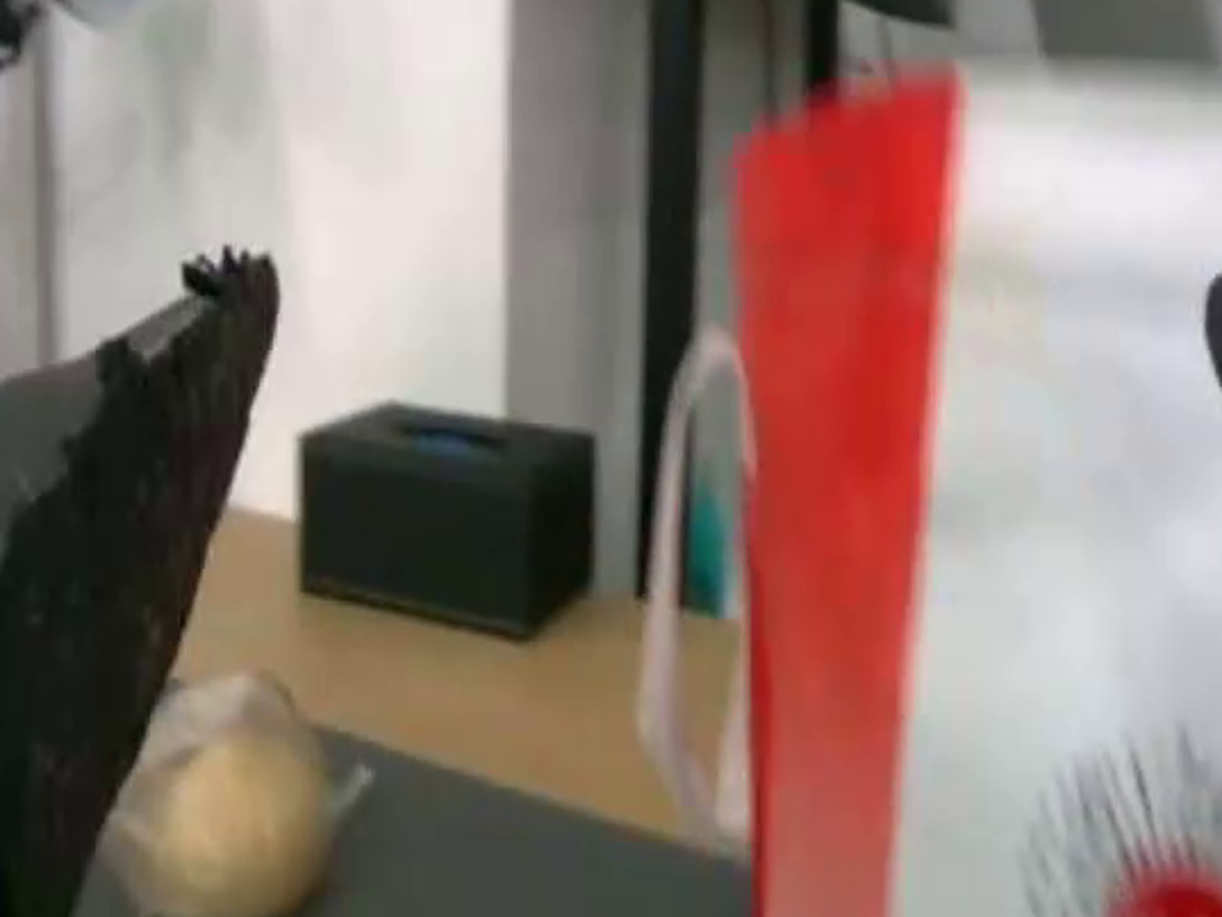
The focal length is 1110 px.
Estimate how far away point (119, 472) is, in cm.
9.7
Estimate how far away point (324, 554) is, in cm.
86.2
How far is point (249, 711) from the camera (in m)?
0.526
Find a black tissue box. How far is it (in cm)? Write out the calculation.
Location: (440, 515)
Opposite edges: (302, 495), (592, 541)
Size in the image = √((592 − 302)² + (541 − 495)²) = 294 px
Real size ≈ 22.7 cm
Depth = focal length × real size ÷ size in the image = 1110 × 22.7 ÷ 294 = 85.7 cm
